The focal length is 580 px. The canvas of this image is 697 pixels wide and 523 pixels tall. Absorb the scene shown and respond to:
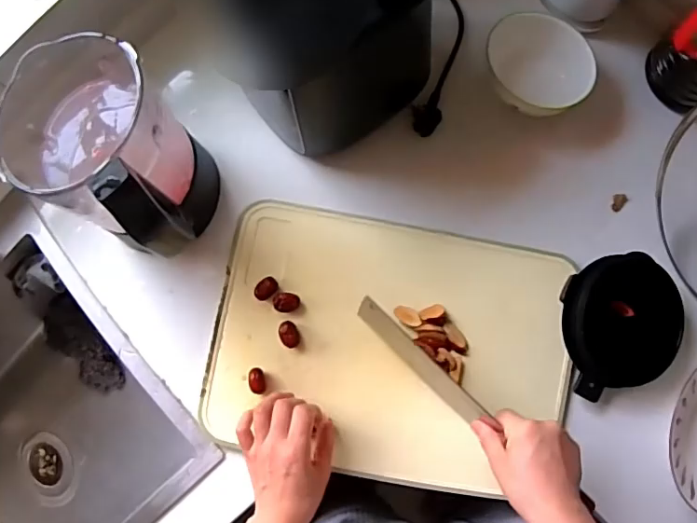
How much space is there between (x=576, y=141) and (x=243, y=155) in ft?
1.29

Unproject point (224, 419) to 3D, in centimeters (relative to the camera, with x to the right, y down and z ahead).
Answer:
(-13.5, 17.1, 59.8)

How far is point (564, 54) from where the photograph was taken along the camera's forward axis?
0.59m

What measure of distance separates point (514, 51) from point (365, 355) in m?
0.38

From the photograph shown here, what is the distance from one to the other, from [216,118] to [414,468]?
1.517 ft

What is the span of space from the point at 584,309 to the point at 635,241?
0.14 meters

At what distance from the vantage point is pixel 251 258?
24.81 inches

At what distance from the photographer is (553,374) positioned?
58.6 centimetres

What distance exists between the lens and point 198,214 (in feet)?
2.04

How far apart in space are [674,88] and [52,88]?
0.79 metres

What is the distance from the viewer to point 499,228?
619mm

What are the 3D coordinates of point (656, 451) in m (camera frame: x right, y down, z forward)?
(0.363, 0.224, 0.583)

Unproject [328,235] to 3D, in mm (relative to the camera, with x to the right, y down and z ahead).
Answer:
(-22, -28, 623)

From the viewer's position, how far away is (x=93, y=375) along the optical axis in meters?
0.79

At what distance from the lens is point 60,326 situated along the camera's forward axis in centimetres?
81.2

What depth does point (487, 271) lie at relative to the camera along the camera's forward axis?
61.2 centimetres

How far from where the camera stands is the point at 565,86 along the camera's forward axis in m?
0.60

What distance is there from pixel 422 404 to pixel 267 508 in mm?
192
